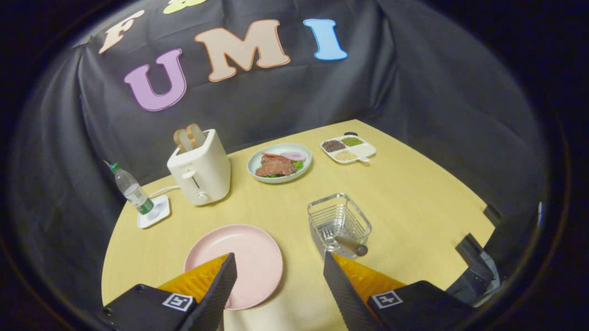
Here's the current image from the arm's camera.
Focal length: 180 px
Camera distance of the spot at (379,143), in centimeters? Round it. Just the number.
64
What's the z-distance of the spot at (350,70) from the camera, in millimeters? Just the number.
757
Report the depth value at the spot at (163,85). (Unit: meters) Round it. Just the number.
0.56
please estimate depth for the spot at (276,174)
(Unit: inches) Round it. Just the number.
20
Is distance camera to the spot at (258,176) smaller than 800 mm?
yes
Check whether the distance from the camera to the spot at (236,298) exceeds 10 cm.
yes
